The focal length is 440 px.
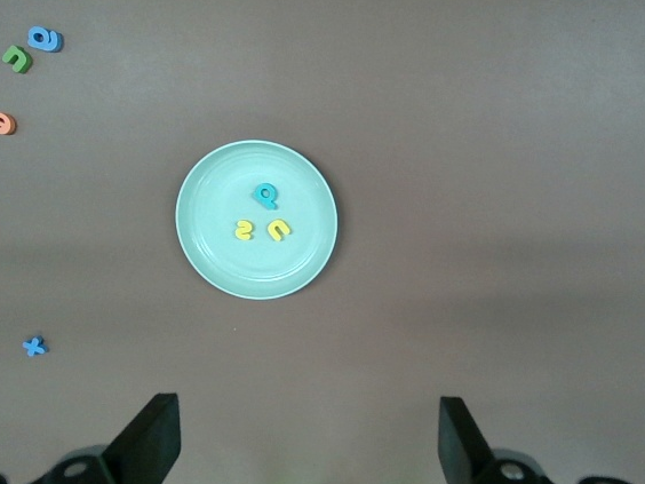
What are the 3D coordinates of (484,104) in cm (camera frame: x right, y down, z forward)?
(19.7, -16.7, 52.9)

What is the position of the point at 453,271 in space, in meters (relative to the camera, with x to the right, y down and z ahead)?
(0.174, 0.039, 0.579)

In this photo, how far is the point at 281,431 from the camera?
647 millimetres

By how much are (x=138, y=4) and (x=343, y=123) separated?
0.898 feet

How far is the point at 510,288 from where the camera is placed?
0.581 m

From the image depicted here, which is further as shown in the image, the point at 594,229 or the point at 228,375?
the point at 228,375

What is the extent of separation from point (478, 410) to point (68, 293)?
1.955 ft

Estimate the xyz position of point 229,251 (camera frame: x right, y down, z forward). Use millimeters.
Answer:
(-120, 12, 578)

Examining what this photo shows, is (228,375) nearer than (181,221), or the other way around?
(181,221)

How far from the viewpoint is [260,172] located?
55.2cm

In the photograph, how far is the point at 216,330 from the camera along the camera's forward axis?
2.013ft

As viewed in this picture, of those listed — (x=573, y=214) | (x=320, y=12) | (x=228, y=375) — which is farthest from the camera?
(x=228, y=375)

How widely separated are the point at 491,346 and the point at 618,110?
341 mm

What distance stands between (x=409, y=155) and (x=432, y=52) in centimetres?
12.2

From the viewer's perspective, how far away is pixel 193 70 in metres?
0.536

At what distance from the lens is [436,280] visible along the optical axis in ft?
1.913

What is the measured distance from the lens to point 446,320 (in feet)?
1.953

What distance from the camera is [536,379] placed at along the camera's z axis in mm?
610

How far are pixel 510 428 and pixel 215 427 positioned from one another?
432 mm

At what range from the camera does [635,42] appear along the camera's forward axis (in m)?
0.505

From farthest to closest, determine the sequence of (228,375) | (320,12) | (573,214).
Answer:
1. (228,375)
2. (573,214)
3. (320,12)

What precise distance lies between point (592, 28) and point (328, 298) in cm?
45.9

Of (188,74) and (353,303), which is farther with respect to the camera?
(353,303)
